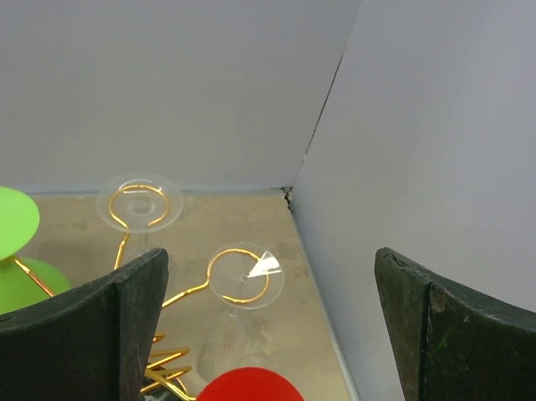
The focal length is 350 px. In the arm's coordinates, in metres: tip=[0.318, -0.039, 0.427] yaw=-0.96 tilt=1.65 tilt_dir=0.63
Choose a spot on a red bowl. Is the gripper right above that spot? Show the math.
Red bowl: at (249, 396)
Where the gripper would land: below the image
Offset right in the image: about 0.010 m
Offset up in the image: about -0.024 m, ignoring height (the point only appears above the landing spot because of the viewpoint)
Image right, in the arm's axes = (cos(yaw), sin(yaw)) = (cos(-0.96), sin(-0.96)) = (0.574, -0.819)
Image up, in the arm's axes = (-sin(yaw), cos(yaw)) = (0.819, 0.574)
Move = offset right * image right + offset up * image up = 0.010 * (0.574, -0.819) + (-0.024) * (0.819, 0.574) = (-0.014, -0.022) m
Goal = tip + move = (0.318, -0.039) + (-0.014, -0.022) = (0.304, -0.061) m
Distance to move = sqrt((-0.014)^2 + (-0.022)^2) = 0.026 m
Lined up (within 0.02 m)? 0.026 >= 0.02, so no
